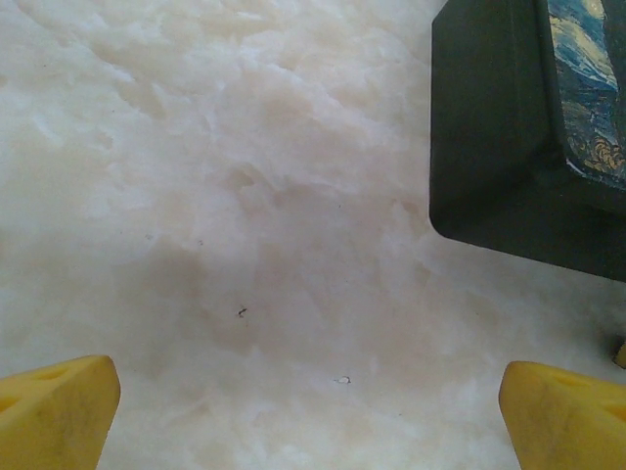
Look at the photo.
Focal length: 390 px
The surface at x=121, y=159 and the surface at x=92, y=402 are 128 mm apart.
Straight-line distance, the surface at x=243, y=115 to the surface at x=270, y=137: 19 mm.
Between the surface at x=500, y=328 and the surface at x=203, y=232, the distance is 169 mm.
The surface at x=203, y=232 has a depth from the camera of 182 mm.
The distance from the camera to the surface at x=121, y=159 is 181 mm.
